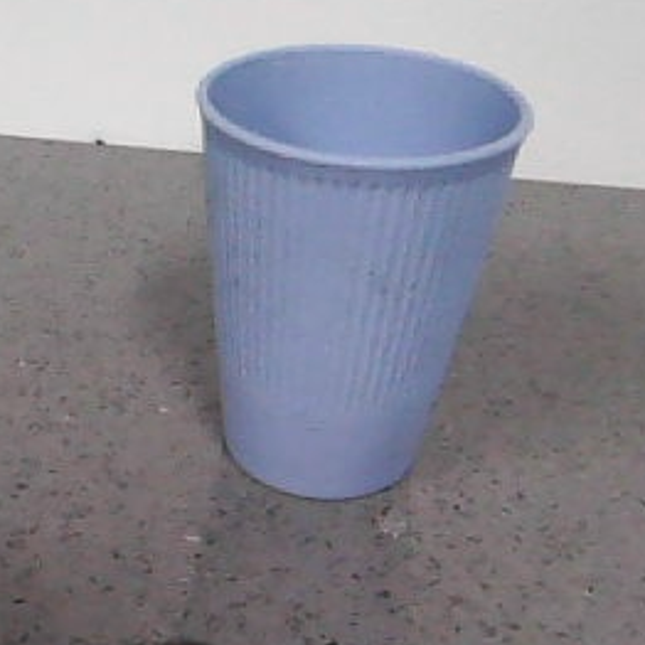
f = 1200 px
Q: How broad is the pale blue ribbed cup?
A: approximately 6.7 cm
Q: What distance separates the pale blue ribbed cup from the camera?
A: approximately 26.3 cm
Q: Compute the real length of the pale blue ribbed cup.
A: approximately 12.0 cm
